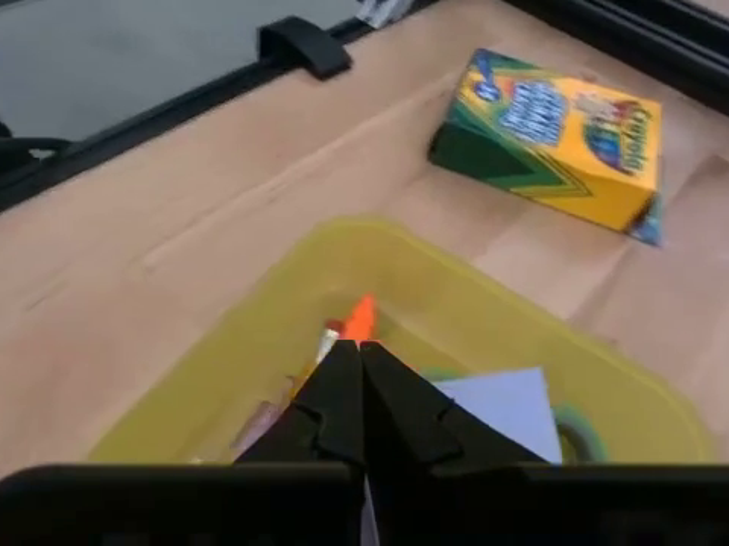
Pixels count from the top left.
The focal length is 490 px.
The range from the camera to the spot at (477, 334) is 19.5 cm.
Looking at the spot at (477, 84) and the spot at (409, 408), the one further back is the spot at (477, 84).
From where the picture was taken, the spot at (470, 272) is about 21.2 cm away.
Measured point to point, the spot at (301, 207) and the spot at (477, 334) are 9.3 cm apart.
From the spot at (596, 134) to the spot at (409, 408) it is 21.5 cm.
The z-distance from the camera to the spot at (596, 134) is 24.3 cm.
